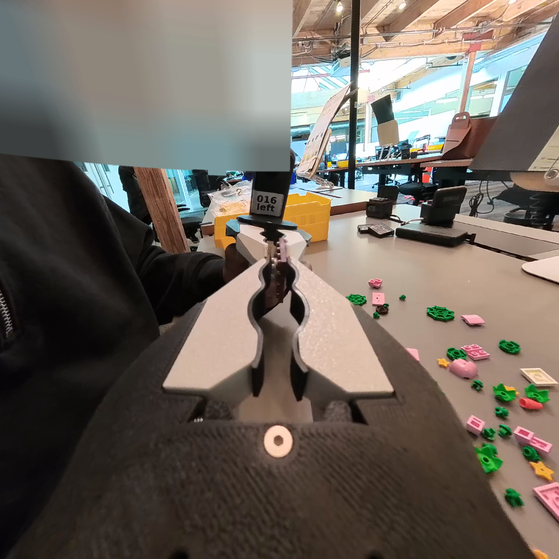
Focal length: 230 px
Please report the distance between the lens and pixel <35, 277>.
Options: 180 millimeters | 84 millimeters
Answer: 180 millimeters
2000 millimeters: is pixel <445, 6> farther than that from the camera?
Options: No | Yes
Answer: Yes
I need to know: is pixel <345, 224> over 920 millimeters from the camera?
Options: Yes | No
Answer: No
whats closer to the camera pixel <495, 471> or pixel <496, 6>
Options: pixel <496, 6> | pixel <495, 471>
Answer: pixel <495, 471>
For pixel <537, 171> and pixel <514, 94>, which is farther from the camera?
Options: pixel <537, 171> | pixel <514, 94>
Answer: pixel <514, 94>
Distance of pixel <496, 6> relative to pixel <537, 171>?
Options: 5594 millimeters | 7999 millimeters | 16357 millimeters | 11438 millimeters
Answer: 7999 millimeters
